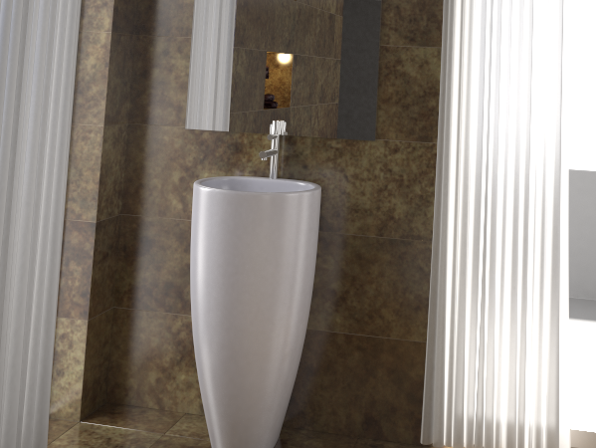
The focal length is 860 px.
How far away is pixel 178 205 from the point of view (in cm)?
355

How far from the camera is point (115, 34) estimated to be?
11.0 ft

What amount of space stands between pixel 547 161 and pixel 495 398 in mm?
854

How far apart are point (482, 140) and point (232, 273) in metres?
0.99

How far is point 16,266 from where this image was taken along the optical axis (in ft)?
9.58

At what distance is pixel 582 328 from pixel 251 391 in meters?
2.57

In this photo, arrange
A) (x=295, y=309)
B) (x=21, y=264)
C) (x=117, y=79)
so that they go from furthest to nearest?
(x=117, y=79) > (x=295, y=309) > (x=21, y=264)

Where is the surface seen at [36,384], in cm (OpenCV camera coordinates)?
(-85, 49, 313)

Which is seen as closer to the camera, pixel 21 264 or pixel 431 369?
pixel 21 264

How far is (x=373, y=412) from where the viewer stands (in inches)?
136

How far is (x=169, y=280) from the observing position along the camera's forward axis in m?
3.61

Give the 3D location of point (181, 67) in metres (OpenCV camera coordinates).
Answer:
(-0.47, -0.61, 3.47)

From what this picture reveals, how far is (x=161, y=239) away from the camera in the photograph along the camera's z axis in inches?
141

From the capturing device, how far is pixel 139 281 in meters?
3.64

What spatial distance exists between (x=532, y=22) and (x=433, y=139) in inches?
22.6

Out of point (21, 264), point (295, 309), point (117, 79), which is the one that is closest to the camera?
point (21, 264)

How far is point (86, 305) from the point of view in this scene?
3486 mm

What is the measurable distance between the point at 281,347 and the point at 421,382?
581 mm

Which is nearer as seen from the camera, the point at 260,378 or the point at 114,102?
the point at 260,378

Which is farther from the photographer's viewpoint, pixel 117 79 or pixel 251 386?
pixel 117 79

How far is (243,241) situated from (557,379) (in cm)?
119

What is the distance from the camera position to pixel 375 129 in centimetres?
329

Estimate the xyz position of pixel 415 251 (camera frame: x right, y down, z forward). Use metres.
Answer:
(0.43, 0.10, 3.33)
